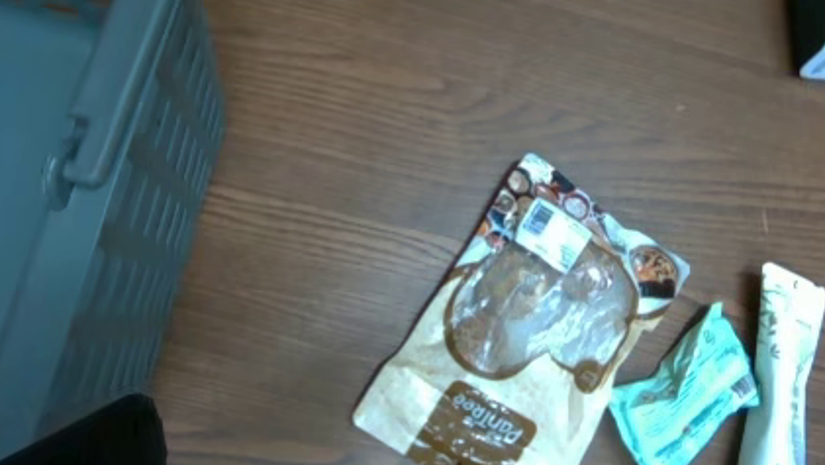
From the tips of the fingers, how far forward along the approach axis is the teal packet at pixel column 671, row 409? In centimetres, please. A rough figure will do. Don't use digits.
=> Twenty-eight centimetres
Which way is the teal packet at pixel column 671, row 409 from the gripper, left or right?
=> Right
